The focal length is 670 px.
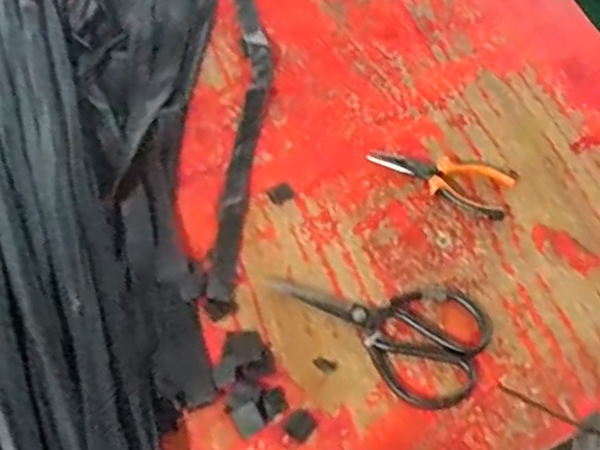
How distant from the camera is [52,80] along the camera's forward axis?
84.0cm

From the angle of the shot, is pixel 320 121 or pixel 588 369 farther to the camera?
pixel 320 121

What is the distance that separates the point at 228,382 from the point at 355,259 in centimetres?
17.0

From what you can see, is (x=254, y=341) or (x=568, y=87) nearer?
(x=254, y=341)

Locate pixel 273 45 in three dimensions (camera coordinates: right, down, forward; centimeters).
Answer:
(-2.8, -22.6, 85.1)

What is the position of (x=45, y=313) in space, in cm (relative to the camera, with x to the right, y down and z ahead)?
(-22.2, 7.8, 68.8)

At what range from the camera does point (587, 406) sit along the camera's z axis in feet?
2.004

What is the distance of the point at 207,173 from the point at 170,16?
0.801ft

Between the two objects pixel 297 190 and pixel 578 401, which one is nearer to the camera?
pixel 578 401

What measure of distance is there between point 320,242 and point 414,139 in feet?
0.546

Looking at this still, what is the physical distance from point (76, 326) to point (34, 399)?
69mm

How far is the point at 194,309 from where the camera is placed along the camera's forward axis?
70.8 centimetres

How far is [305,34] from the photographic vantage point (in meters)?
0.857

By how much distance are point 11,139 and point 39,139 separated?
0.029 m

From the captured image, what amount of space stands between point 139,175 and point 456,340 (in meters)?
0.385

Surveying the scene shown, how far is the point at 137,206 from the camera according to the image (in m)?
0.760

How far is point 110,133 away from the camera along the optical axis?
805 mm

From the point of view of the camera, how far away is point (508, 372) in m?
0.633

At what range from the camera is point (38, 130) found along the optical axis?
80.4 cm

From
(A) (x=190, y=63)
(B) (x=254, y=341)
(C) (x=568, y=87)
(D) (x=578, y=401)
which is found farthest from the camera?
(A) (x=190, y=63)

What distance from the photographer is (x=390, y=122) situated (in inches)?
30.92

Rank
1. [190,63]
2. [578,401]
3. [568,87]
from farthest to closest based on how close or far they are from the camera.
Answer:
[190,63] > [568,87] > [578,401]

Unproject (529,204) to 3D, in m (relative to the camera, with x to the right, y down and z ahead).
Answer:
(0.255, -0.023, 0.708)
